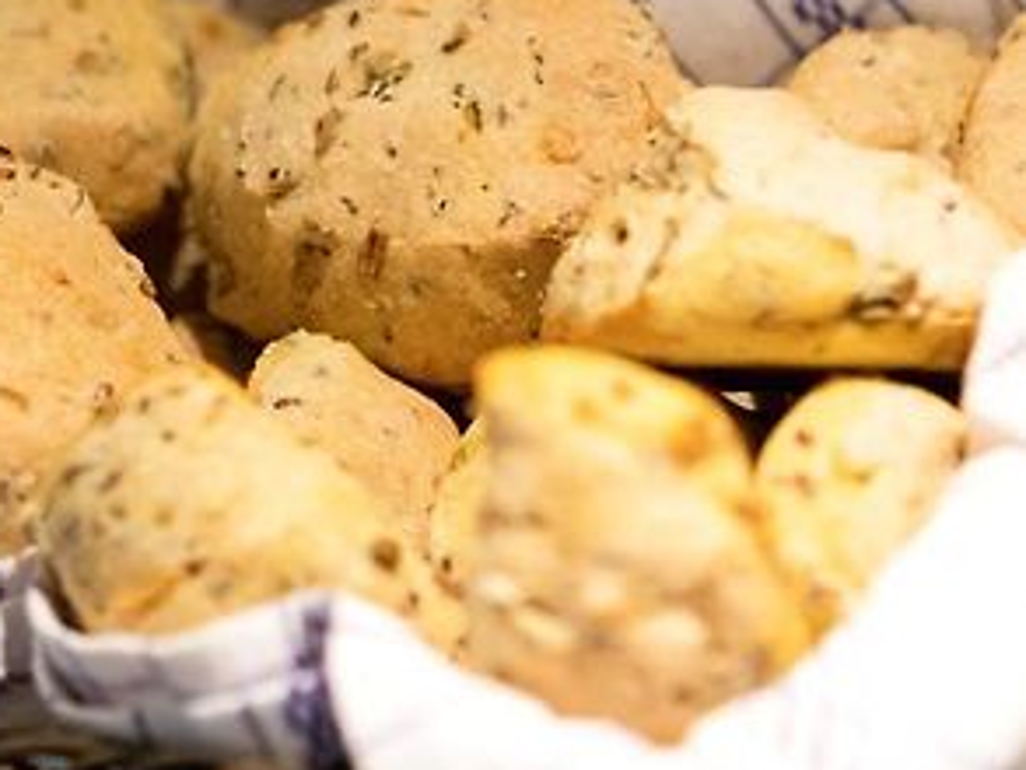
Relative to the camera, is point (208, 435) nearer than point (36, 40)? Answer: yes
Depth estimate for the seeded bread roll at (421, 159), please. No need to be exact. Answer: I'd say 25 inches.
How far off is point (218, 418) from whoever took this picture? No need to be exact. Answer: Around 22 inches.
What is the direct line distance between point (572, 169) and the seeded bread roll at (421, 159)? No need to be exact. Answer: Close to 1 inch.
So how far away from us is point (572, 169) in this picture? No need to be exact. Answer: I'd estimate 24 inches.
